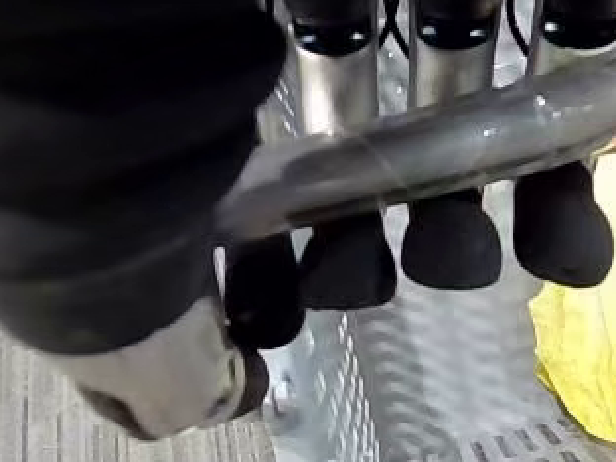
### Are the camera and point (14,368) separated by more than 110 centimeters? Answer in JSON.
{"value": false}

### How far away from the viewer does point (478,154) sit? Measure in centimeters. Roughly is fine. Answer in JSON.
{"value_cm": 10}

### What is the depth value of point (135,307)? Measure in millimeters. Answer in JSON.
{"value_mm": 70}

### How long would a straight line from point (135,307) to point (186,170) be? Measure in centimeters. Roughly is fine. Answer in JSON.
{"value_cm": 2}

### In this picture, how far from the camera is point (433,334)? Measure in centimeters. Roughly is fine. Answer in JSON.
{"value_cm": 35}

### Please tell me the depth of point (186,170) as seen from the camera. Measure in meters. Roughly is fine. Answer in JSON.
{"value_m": 0.06}

